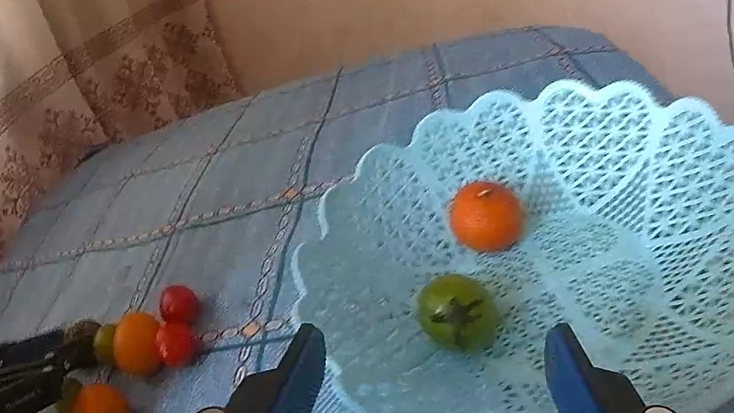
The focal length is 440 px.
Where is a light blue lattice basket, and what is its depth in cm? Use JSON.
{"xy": [661, 241], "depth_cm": 20.0}
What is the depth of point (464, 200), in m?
0.22
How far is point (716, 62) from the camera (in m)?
1.13
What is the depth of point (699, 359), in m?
0.13
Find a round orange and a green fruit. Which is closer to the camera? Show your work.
Round orange: at (485, 215), depth ≈ 21.5 cm
Green fruit: at (457, 313), depth ≈ 17.3 cm
Compare the depths: 17.3 < 21.5
Closer to the camera: green fruit
